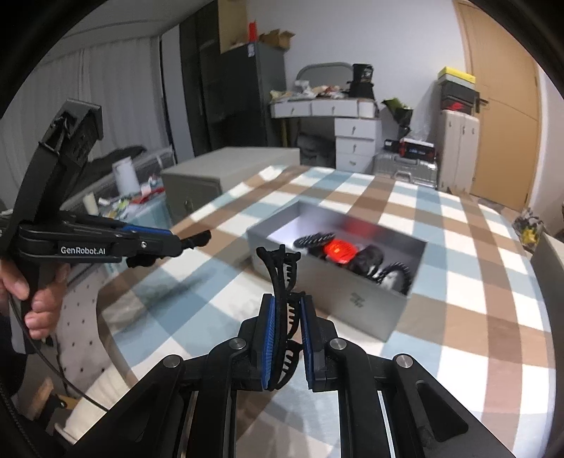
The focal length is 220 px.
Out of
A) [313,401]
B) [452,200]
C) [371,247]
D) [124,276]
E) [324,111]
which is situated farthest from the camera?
[324,111]

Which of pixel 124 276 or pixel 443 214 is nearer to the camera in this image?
pixel 124 276

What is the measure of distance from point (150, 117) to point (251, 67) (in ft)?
6.305

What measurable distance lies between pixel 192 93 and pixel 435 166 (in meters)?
2.758

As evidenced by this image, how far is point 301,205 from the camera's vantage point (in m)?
0.297

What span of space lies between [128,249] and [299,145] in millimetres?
2071

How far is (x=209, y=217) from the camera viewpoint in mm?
422

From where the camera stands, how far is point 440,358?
0.149 meters

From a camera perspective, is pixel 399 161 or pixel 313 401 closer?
pixel 313 401

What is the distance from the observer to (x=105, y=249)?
0.102m

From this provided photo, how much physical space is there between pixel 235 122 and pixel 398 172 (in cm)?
166.5

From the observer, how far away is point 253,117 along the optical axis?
1.829 meters

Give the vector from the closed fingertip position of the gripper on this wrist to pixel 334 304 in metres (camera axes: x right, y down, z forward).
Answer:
(0.043, 0.021, 0.072)

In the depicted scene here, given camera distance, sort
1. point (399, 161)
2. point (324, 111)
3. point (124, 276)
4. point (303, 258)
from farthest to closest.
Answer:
point (324, 111), point (399, 161), point (124, 276), point (303, 258)

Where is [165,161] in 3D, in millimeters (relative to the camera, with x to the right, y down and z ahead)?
(-1015, -689, 1504)

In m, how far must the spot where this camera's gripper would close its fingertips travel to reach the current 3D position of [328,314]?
0.100

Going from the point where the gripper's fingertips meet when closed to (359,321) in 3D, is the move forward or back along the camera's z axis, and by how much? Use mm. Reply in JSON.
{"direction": "forward", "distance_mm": 59}

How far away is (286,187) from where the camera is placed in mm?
523

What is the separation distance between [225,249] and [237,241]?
2.5 centimetres

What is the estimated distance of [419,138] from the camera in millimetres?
1354

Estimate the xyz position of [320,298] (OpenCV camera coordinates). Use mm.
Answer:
(32, 54, 211)

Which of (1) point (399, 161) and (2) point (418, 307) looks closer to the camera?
(2) point (418, 307)

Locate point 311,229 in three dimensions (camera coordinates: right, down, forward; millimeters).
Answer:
(32, -22, 306)

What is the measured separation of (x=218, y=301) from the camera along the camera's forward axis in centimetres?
23.9

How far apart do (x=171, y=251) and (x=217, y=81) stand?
2471 millimetres

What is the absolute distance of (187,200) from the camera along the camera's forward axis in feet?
2.138

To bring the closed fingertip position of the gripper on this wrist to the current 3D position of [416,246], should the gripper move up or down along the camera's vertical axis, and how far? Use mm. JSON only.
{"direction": "up", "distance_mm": 34}
